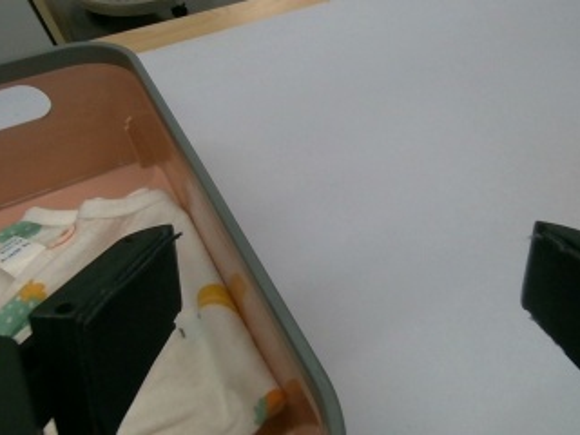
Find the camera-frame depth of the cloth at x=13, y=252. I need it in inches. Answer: Estimated at 8.5 in.
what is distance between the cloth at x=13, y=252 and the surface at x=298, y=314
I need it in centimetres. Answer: They're about 15.5 cm apart.
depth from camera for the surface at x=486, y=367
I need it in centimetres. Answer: About 19.5 cm.
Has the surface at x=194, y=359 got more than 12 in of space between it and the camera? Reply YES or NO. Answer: NO
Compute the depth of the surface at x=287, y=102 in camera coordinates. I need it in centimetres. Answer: It's about 33.3 cm away.
